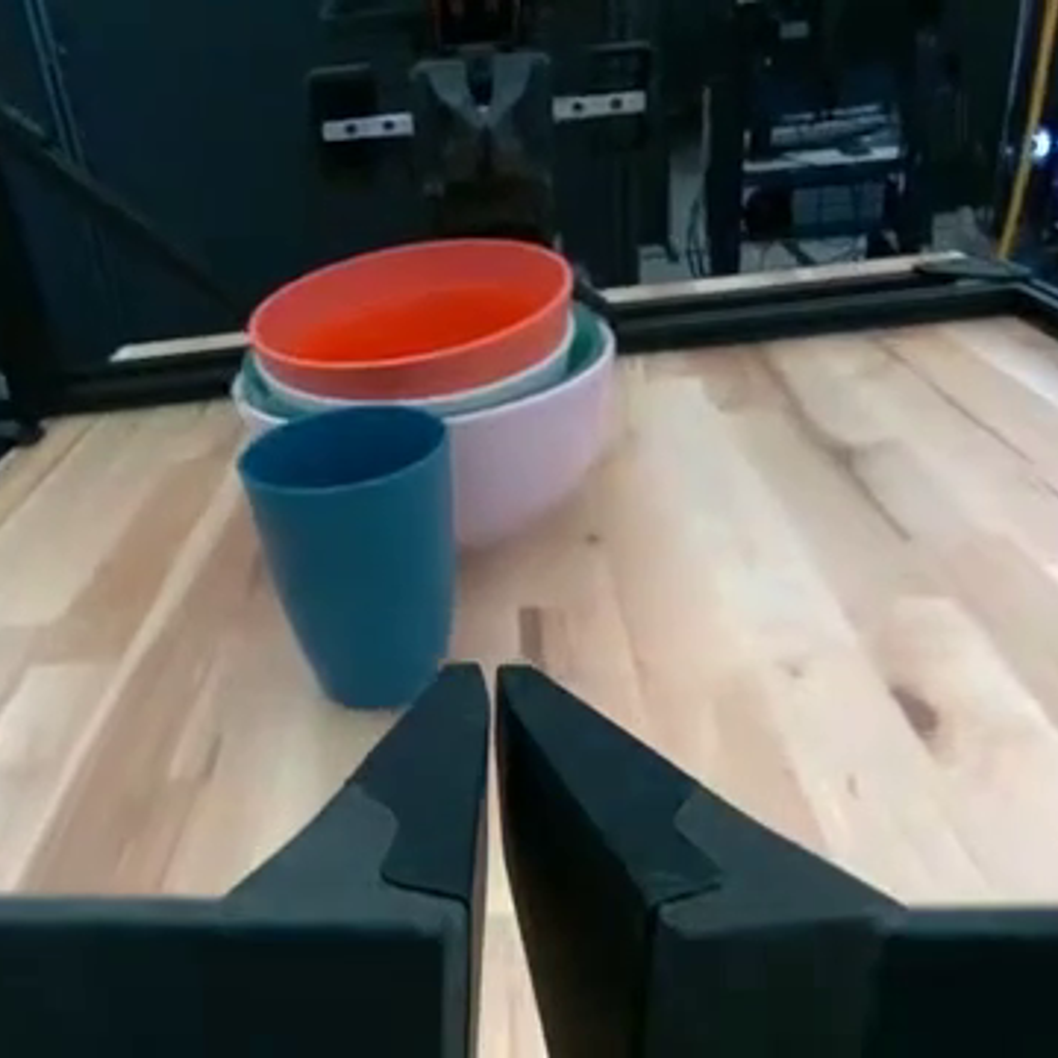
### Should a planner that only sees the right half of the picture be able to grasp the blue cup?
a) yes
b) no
b

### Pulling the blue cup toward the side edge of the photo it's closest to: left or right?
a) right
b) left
b

